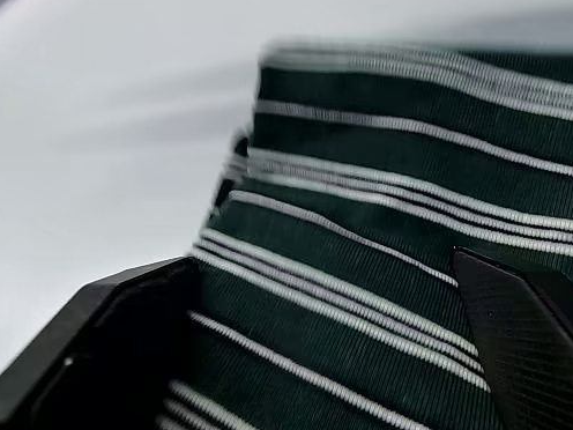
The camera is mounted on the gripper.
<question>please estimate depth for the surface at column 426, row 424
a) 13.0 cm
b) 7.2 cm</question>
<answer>b)</answer>
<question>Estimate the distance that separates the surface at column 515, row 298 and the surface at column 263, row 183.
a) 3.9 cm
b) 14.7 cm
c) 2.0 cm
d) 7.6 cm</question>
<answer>d)</answer>
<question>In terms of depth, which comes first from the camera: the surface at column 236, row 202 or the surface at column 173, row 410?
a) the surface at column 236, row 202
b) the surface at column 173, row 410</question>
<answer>b)</answer>
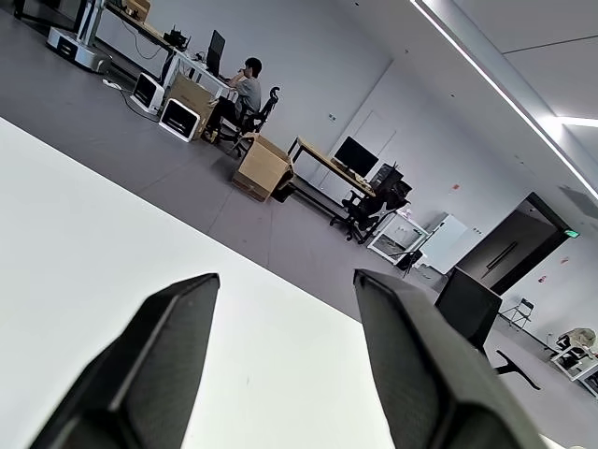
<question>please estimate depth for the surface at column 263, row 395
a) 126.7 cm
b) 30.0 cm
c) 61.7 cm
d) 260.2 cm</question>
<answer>b)</answer>
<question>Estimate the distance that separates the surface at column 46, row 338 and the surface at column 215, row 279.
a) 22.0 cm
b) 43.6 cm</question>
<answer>a)</answer>
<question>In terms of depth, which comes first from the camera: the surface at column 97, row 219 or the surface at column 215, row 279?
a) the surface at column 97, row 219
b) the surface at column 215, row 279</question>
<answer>b)</answer>
